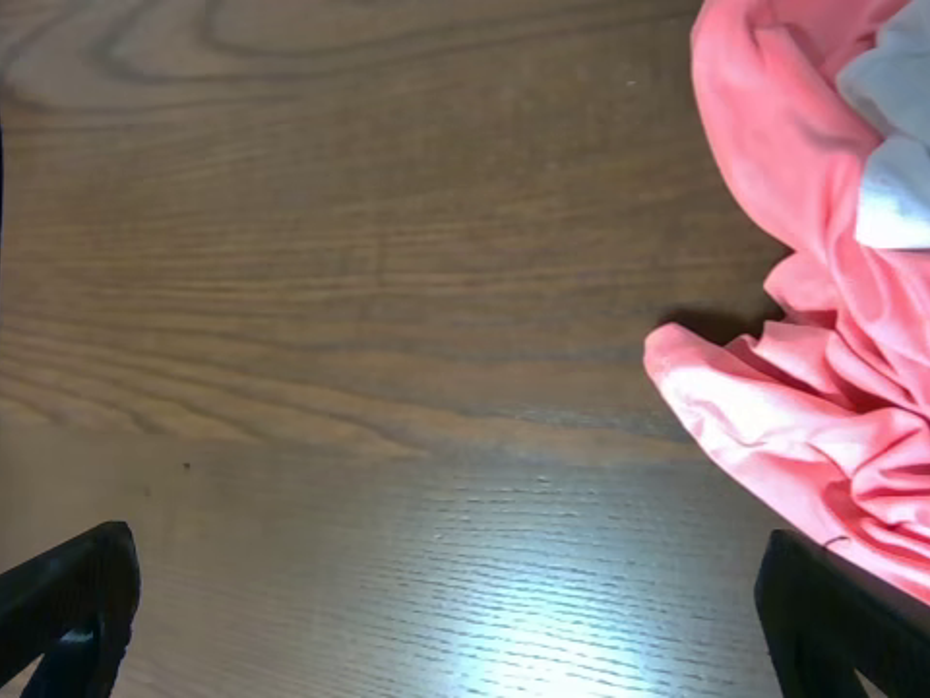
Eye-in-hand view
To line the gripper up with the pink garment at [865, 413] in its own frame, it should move 142 millimetres right and 39 millimetres down.
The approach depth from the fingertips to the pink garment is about 114 millimetres.
